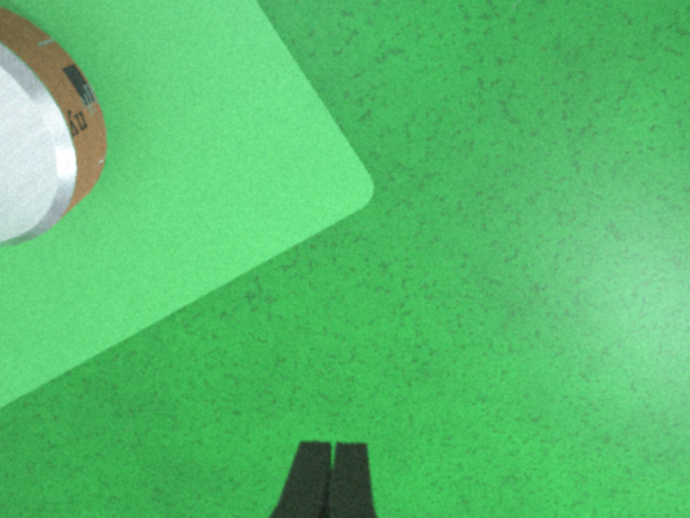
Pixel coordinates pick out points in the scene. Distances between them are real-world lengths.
Straight-line distance, the spot at [464, 135] to the spot at [493, 54]: 3 cm.
The distance from the camera to the spot at [546, 56] is 21 cm.
A straight line from the spot at [624, 156] to the spot at [45, 282] would be 26 cm long.
The estimated depth of the spot at [493, 54] from the camera is 21 cm.
The spot at [624, 156] is at a depth of 23 cm.
The spot at [45, 282] has a depth from the camera of 27 cm.
Relative to the camera, the spot at [63, 402] sits at a depth of 31 cm.
